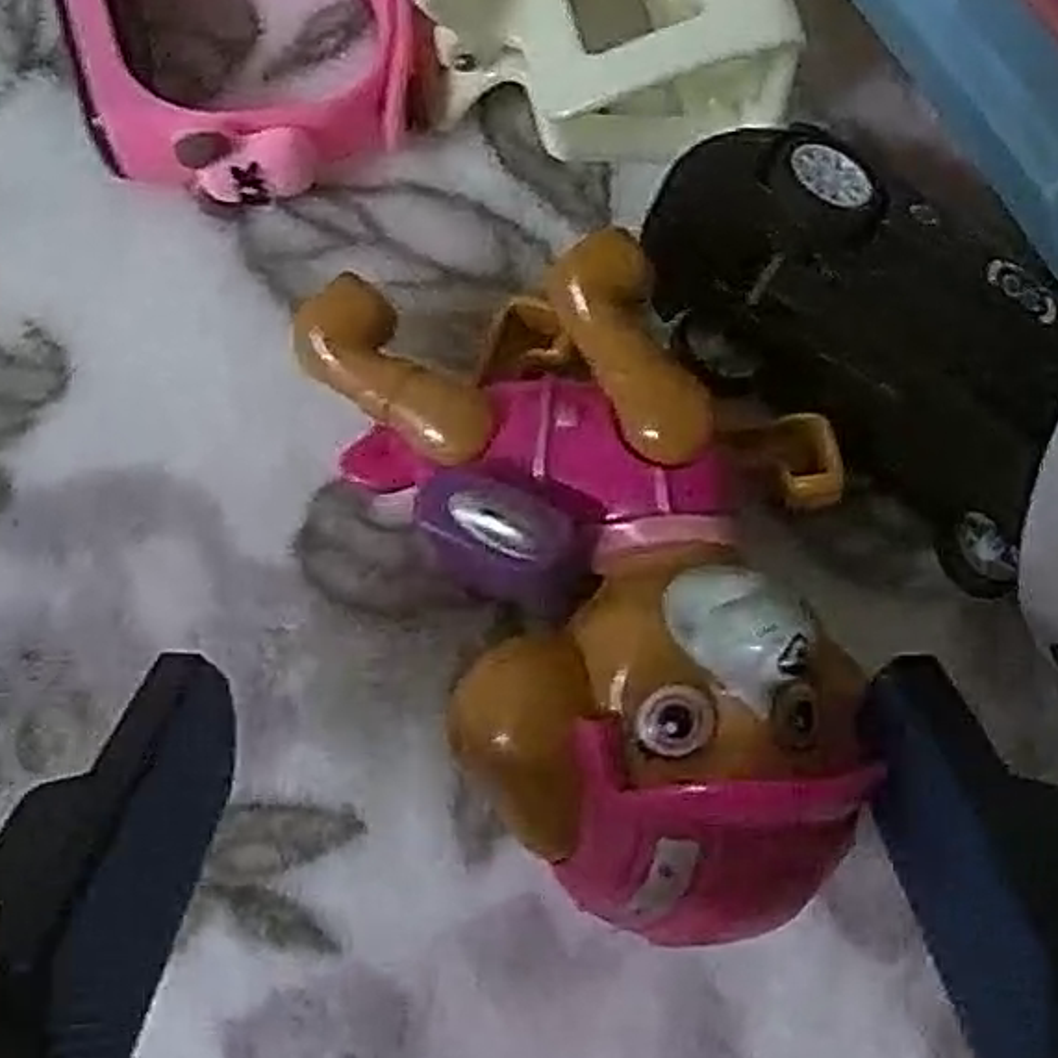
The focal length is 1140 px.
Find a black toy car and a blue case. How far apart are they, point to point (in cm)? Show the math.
Black toy car: at (816, 282), depth ≈ 12.9 cm
Blue case: at (1001, 80), depth ≈ 12.8 cm
Difference in the image plane ≈ 3.5 cm
Depth difference = 12.9 − 12.8 = 0.1 cm
Distance = √(difference in the image plane² + depth difference²) = √(3.5² + 0.1²) = 3.5 cm
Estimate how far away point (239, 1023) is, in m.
0.12
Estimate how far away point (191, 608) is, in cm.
14.0
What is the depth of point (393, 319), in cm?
13.8
